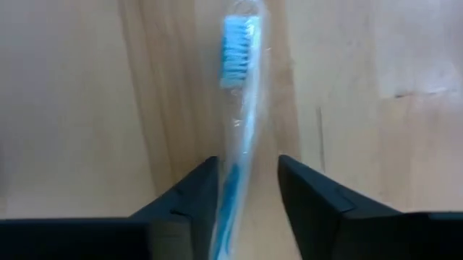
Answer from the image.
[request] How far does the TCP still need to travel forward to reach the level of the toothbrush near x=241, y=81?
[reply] 0.4in
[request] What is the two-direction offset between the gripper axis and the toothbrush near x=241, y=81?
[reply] 0.2in left / 1.5in up
